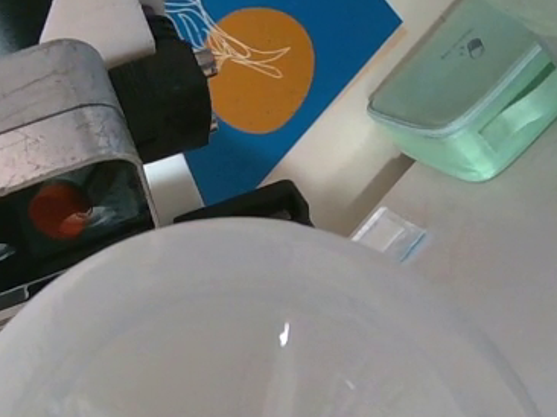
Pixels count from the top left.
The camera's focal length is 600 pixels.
distance the spot at [305, 248] to the spot at [31, 361] (centimetres): 3.4
viewer distance to the spot at [213, 29] (centimetres): 76.6
the spot at [285, 203] range from camera (centimetres): 16.5
